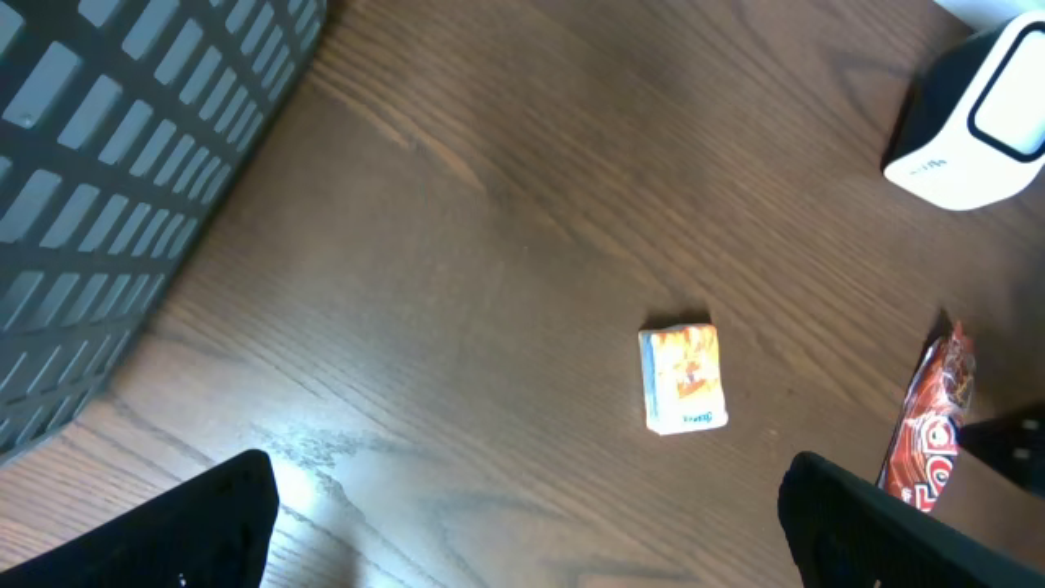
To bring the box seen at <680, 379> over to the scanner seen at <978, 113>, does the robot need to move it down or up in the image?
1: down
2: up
2
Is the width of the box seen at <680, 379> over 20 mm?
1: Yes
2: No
1
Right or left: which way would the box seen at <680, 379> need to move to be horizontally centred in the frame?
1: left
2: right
1
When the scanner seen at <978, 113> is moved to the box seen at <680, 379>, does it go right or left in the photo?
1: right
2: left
2
